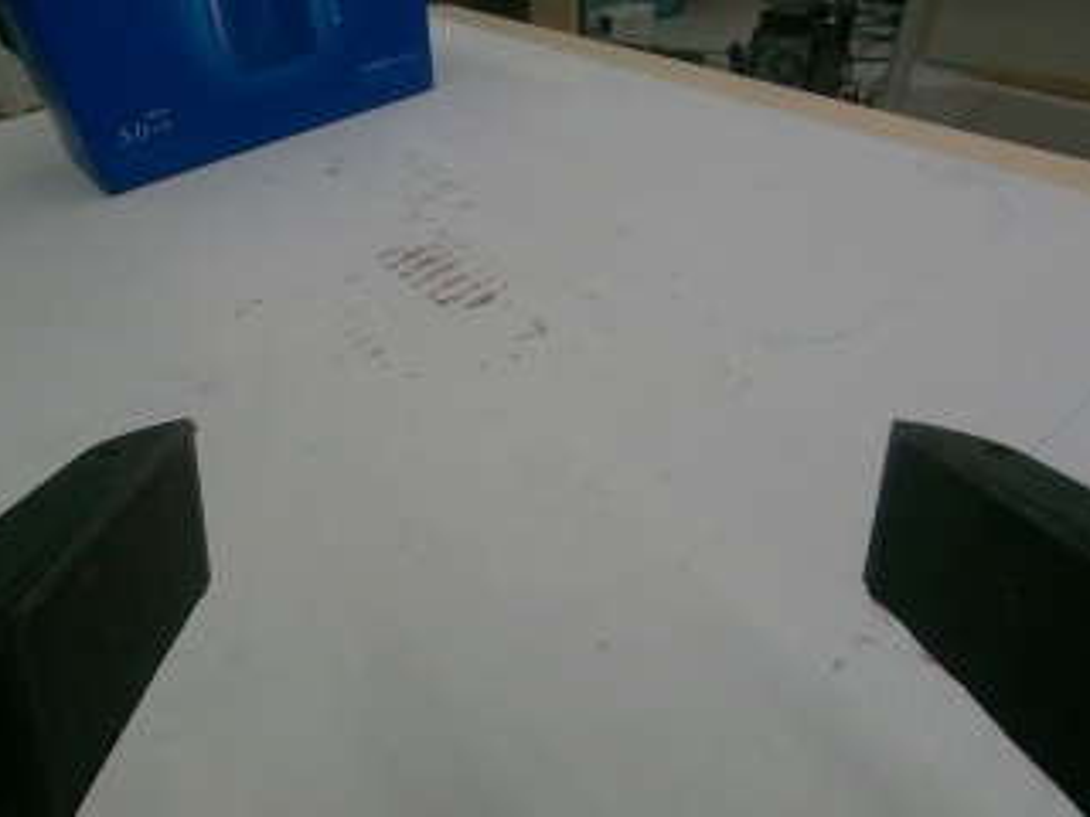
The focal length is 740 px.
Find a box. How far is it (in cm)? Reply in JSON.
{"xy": [219, 79], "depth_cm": 51.9}
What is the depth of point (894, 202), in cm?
39.8
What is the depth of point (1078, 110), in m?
1.44
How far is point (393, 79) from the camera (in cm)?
59.4
